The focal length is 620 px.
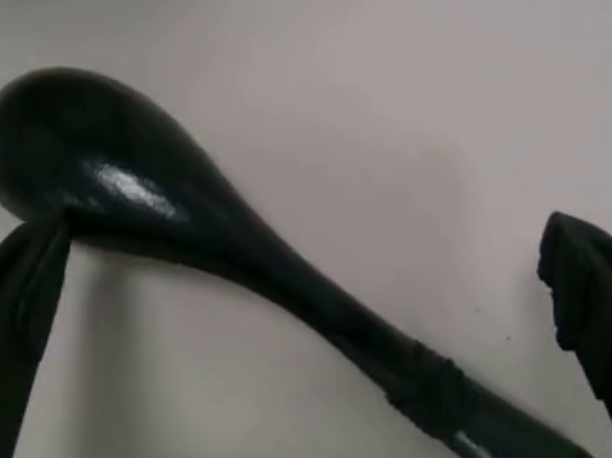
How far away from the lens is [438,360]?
14.8 cm

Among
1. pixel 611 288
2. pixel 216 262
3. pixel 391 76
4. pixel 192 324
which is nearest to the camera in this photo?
pixel 611 288

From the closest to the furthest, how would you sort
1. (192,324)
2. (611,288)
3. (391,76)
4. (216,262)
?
(611,288)
(216,262)
(192,324)
(391,76)

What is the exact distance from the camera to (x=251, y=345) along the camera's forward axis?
161 mm

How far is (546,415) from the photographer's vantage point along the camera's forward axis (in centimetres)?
17.3

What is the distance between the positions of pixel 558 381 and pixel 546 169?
0.063m

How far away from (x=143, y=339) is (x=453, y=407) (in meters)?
0.078

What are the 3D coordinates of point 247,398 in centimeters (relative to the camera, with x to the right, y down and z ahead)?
(-1.6, 4.4, 15.7)

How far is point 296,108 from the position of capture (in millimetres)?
183

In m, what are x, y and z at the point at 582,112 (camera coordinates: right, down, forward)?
(0.087, -0.037, 0.203)

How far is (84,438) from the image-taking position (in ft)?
0.481

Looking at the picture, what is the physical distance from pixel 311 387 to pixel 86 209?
74mm

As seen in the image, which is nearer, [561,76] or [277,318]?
[277,318]

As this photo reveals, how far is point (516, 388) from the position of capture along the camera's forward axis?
17.3cm

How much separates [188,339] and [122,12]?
9.8 cm

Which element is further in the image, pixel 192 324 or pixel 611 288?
pixel 192 324

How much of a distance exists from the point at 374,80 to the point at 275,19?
3.5 centimetres

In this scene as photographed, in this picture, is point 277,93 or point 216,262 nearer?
point 216,262

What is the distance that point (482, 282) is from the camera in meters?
0.179

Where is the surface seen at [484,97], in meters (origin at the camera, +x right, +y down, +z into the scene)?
(0.054, -0.041, 0.197)

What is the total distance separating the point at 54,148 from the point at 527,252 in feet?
0.435

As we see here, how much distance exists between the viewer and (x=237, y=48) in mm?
184

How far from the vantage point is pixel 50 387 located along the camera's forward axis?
14.8 centimetres
